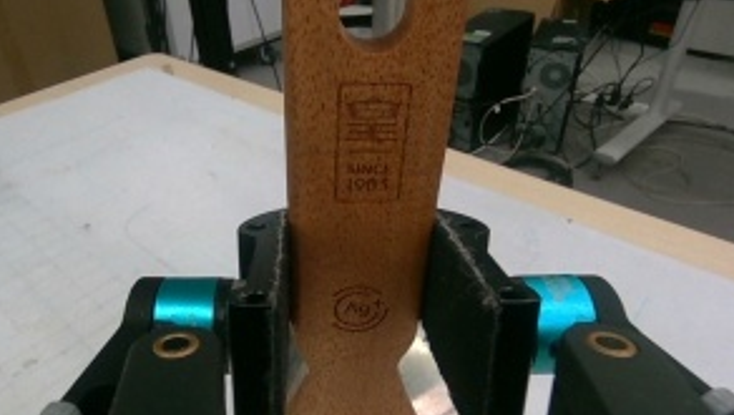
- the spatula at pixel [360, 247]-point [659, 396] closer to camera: point [659, 396]
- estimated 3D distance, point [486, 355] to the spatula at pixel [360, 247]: 0.029 m
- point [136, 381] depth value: 0.058 m
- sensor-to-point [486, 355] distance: 0.075 m
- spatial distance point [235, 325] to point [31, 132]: 0.635 m
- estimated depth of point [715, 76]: 2.350 m
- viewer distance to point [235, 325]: 0.070 m
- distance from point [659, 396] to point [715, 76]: 2.698 m
